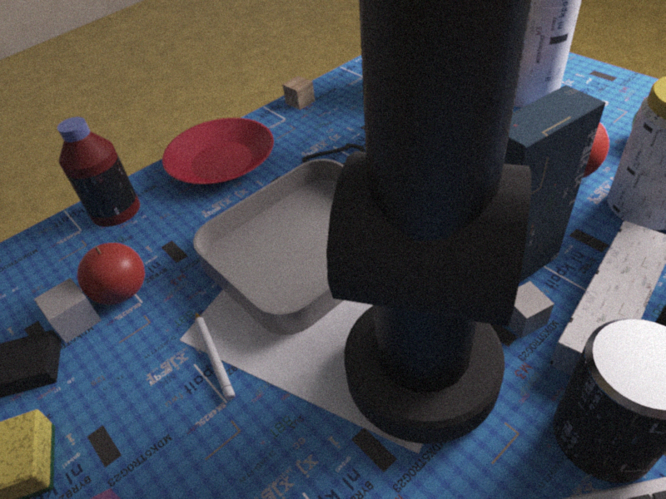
Between the plate at [217, 150] and the bottle at [96, 174], which is at greater depth? Answer in JSON.
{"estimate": "plate"}
Between the point at [282, 143] and the pen at [214, 358], which is at greater depth? Answer in JSON.
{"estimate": "point at [282, 143]"}
Between the block at [67, 310] and the point at [489, 411], which is at greater depth? Answer in JSON.
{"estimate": "block at [67, 310]"}
Between the point at [479, 230] and the point at [265, 27], which is at greater depth? Answer in JSON.
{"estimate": "point at [265, 27]"}
Between the point at [105, 245] and the point at [493, 17], which is at greater depth? Answer in JSON.
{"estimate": "point at [105, 245]"}
